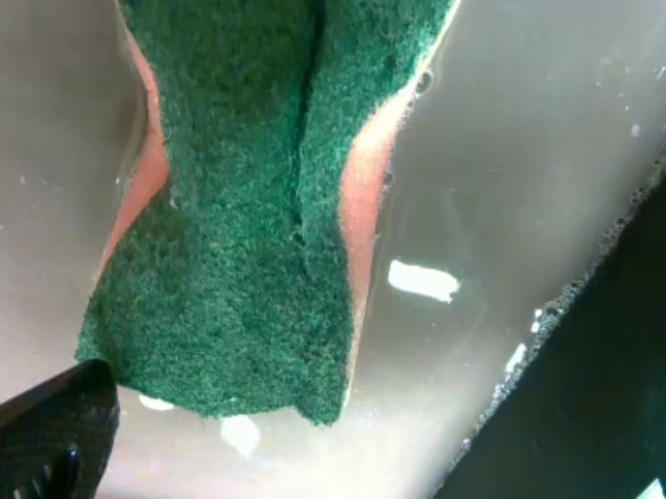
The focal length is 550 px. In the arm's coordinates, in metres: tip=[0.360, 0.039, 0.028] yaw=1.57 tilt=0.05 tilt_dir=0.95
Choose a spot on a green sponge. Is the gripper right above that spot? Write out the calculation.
Green sponge: pixel (266, 144)
Going straight down, the gripper lands at: (374, 284)
Offset right in the picture ≈ -0.017 m
Offset up in the picture ≈ 0.044 m
Picture right, in the arm's axes = (cos(yaw), sin(yaw)) = (cos(1.57), sin(1.57)) = (0.001, 1.000)
Picture up, in the arm's axes = (-sin(yaw), cos(yaw)) = (-1.000, 0.001)
Move = offset right × picture right + offset up × picture up = -0.017 × (0.001, 1.000) + 0.044 × (-1.000, 0.001) = (-0.044, -0.017) m
Target = tip + move = (0.360, 0.039) + (-0.044, -0.017) = (0.316, 0.022) m
Length of the move = √((-0.044)² + (-0.017)²) = 0.047 m
Lined up (within 0.02 m)? 0.047 ≥ 0.02, so no
